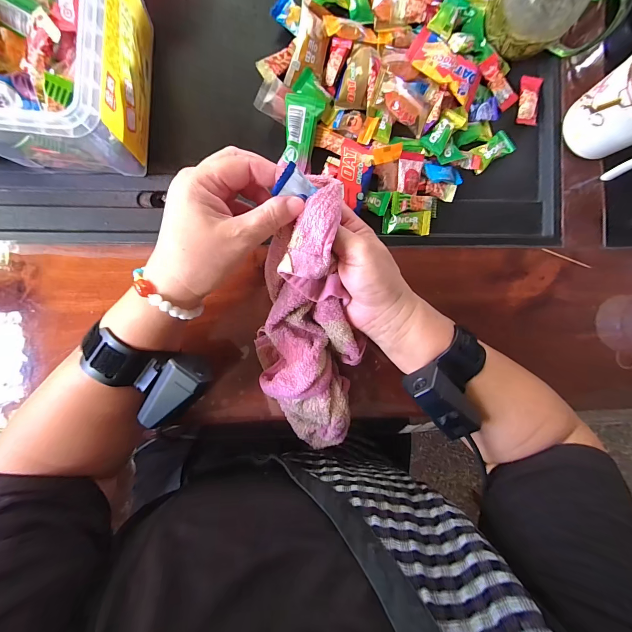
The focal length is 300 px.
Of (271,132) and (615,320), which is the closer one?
(271,132)

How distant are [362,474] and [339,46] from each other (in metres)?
0.442

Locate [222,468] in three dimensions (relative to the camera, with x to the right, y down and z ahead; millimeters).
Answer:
(-91, 148, 291)

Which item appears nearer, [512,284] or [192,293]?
[192,293]

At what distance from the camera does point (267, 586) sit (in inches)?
7.58

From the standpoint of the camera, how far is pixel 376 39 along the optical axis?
0.320 metres

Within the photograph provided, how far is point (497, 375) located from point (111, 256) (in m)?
0.384

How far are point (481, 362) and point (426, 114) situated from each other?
0.271 m

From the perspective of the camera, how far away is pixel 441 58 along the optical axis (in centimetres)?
31.2

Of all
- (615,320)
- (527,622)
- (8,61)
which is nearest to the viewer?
(527,622)

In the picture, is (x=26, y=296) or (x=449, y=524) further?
(x=26, y=296)

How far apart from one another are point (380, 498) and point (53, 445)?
0.850ft

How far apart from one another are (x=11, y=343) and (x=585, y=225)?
1.033 meters

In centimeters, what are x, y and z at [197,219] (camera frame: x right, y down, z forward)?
(-8.0, -6.5, 20.2)

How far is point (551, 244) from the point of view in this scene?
342 millimetres

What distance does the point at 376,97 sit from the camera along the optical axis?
31.3 cm

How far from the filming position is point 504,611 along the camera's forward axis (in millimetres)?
173

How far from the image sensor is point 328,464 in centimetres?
30.4

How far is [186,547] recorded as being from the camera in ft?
0.651

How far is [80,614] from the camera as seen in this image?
169 mm

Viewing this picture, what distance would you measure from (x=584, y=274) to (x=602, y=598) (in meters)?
0.306

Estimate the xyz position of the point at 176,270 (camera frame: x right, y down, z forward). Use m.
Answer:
(-0.096, -0.031, 0.206)

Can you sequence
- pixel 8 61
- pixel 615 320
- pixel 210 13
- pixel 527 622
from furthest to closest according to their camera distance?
pixel 615 320, pixel 210 13, pixel 8 61, pixel 527 622
